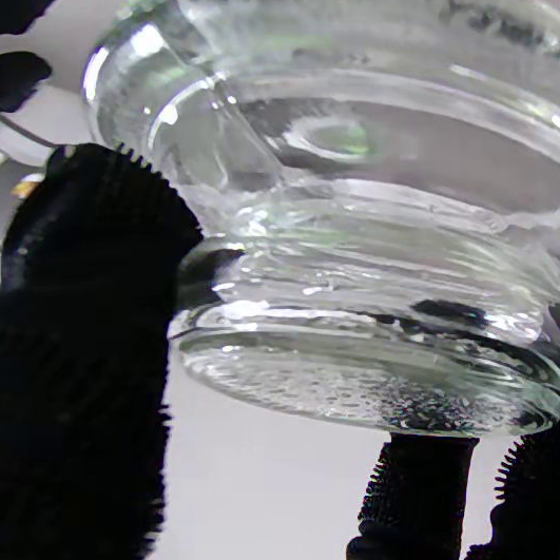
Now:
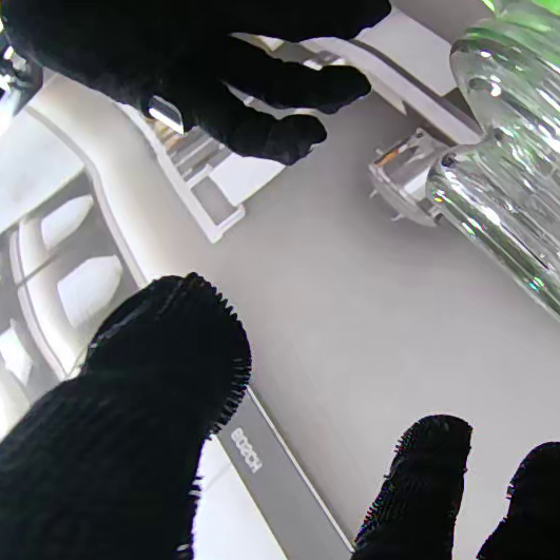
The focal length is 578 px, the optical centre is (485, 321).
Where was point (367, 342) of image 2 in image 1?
hidden
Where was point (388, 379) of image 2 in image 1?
[185, 465]
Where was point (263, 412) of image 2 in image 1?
hidden
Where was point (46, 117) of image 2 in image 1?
out of view
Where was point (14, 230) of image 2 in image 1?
out of view
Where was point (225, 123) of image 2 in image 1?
out of view
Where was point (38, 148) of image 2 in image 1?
out of view
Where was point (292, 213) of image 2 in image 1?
hidden
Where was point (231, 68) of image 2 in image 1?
out of view
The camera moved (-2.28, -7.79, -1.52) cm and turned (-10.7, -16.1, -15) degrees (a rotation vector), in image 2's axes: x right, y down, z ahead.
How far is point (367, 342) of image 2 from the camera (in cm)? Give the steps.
Same point in image 1: hidden, so can't triangulate
Depth by eye ≈ 55.1 cm
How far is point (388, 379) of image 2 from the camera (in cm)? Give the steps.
Same point in image 1: (185, 465)
Lens distortion: small
Corrected for the turn = (185, 465) rotated by (10.7, 16.1, 15) degrees = (361, 293)
Shift in y = 293 − 379 = -86 px
Pixels from centre = 293 − 321 = -28 px
Depth = (focal length × move down − pixels from centre × move ahead) / shift = (578 × (-7.79) − (-28) × (-1.52)) / (-86) = (-4502.62 − 42.56) / (-86) = -4545.18 / (-86) = 52.9 cm
